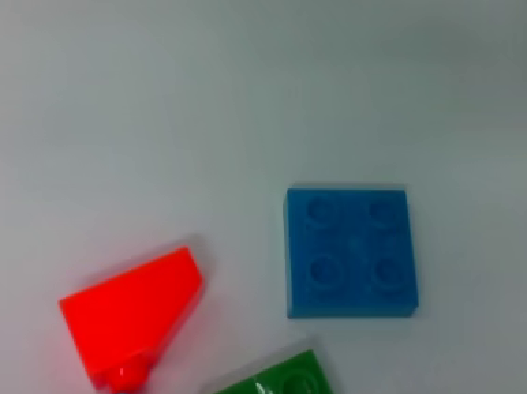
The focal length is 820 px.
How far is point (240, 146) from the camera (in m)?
0.218
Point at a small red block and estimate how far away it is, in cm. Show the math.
Pixel: (122, 321)
Opposite edges: (79, 352), (190, 305)
Apparent span = sqrt((190 - 79)**2 + (352 - 305)**2) = 121 px
True span ~ 2.5 cm
Distance = focal length * true span / apparent span = 820 * 2.5 / 121 = 16.9 cm
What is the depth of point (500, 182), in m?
0.222
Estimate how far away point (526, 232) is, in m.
0.217
